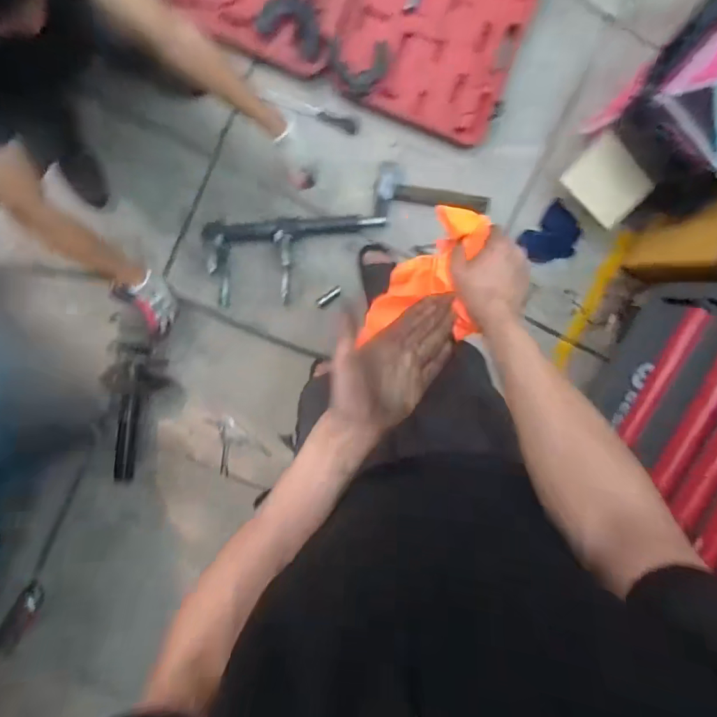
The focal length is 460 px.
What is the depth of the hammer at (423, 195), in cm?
126.7
